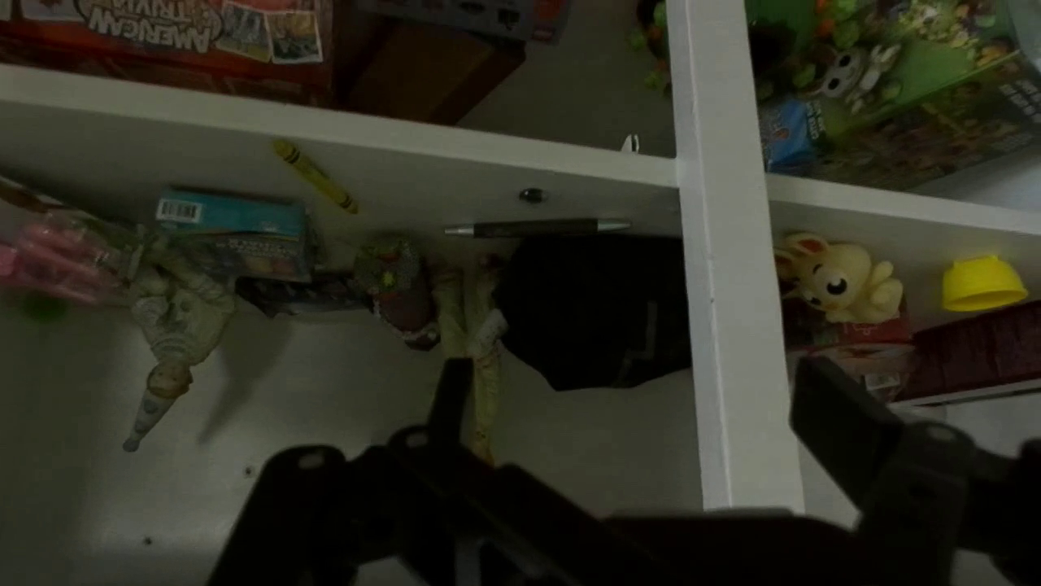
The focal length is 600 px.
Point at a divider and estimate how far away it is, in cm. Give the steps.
Position in the image: (729, 269)
Edges: (685, 261), (771, 252)
Size in the image = sqrt((771 - 685)^2 + (261 - 252)^2) = 86 px
True size ≈ 4.9 cm
Distance from the camera = focal length * true size / size in the image = 600 * 4.9 / 86 = 34.2 cm
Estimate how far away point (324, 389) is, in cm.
67.9
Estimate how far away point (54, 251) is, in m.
0.39
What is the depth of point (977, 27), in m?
0.51
